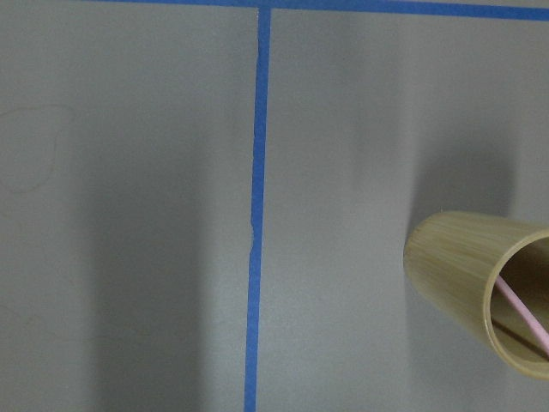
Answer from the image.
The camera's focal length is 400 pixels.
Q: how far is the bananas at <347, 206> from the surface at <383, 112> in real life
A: This photo doesn't show any bananas.
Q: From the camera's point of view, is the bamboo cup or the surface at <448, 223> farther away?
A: Looks like the surface at <448, 223>.
